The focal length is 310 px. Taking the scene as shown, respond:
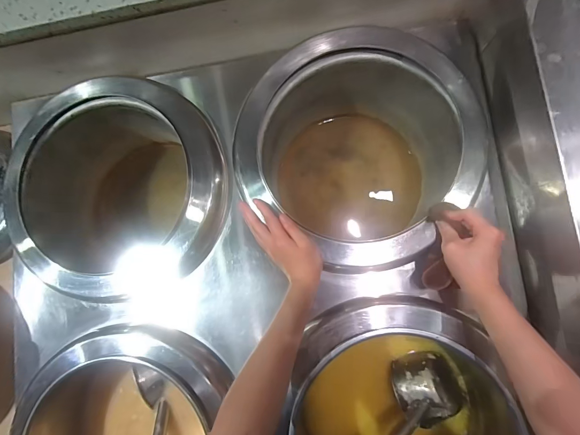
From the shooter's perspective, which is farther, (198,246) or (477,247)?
(198,246)

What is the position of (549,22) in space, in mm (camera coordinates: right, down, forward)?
(288, -216, 361)

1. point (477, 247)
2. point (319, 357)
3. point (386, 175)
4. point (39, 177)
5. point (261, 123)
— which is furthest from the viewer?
point (386, 175)

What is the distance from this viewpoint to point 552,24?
14.20 inches

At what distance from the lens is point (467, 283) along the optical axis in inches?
14.55

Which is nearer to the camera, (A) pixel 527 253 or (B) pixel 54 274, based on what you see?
(A) pixel 527 253

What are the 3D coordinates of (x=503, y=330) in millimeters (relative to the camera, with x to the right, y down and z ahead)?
(230, 122, 339)

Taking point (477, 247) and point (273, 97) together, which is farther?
point (273, 97)

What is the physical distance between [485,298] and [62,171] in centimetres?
68.6

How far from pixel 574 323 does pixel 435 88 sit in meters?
0.339

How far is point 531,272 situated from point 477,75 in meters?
0.298

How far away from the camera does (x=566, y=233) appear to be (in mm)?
342

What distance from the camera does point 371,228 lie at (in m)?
0.639

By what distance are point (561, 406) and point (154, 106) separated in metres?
0.607

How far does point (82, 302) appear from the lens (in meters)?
0.481

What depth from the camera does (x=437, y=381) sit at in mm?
474

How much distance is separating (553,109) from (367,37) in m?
0.252

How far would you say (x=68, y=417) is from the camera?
1.604 ft

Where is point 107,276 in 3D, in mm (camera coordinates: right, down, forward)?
(-284, 92, 477)

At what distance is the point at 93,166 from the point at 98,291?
0.274 meters

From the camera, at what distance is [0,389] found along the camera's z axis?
605mm

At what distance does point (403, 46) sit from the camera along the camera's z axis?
458mm

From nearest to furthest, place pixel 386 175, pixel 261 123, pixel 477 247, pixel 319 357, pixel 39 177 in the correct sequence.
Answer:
pixel 477 247 < pixel 319 357 < pixel 261 123 < pixel 39 177 < pixel 386 175
